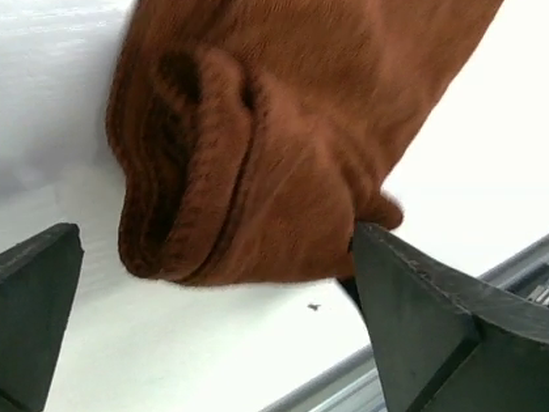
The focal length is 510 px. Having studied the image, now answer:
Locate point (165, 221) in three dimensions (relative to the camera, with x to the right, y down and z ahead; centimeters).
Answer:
(-3.7, 0.5, 17.2)

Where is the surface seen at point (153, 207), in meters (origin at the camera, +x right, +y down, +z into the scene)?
(-0.041, 0.000, 0.170)

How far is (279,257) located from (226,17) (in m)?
0.091

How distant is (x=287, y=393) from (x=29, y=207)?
0.233 meters

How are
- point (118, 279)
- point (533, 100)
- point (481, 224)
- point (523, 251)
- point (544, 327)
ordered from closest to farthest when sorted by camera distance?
point (544, 327)
point (118, 279)
point (533, 100)
point (481, 224)
point (523, 251)

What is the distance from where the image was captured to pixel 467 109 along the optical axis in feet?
1.024

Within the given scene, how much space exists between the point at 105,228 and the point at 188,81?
6.4 centimetres

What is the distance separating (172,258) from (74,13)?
0.261 feet

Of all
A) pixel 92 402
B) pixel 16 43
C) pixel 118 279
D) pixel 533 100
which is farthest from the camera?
pixel 533 100

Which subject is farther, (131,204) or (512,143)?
(512,143)

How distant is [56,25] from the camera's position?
0.452 ft

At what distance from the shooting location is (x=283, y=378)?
1.070 feet

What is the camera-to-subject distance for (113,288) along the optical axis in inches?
7.84

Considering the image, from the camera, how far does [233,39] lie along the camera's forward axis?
16.7 centimetres

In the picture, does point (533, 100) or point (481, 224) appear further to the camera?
point (481, 224)

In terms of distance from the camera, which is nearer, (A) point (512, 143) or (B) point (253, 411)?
(B) point (253, 411)

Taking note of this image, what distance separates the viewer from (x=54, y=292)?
12.6 cm

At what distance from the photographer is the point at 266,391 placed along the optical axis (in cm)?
32.1

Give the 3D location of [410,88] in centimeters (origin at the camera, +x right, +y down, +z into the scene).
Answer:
(6.5, -5.7, 24.8)

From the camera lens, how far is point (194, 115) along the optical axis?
15.4 centimetres

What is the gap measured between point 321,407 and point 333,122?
24.7 cm

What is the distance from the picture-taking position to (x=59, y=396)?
208 millimetres

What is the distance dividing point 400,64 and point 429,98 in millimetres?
42
